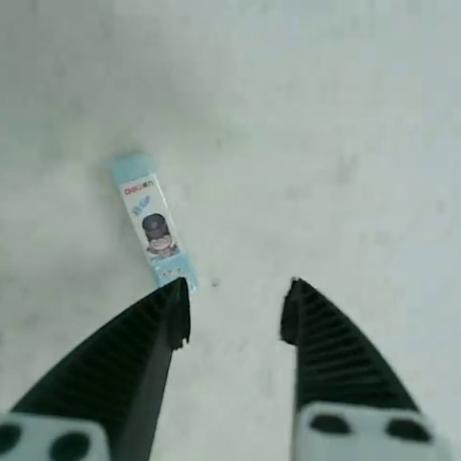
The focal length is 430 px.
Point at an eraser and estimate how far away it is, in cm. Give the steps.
Location: (134, 175)
Opposite edges: (136, 232), (171, 219)
Apparent size = √((171 - 136)² + (232 - 219)²) = 37 px
True size ≈ 1.4 cm
Distance = focal length · true size / apparent size = 430 · 1.4 / 37 = 16.3 cm
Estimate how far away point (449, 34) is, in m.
0.180
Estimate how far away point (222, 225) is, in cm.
18.8
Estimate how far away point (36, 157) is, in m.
0.177
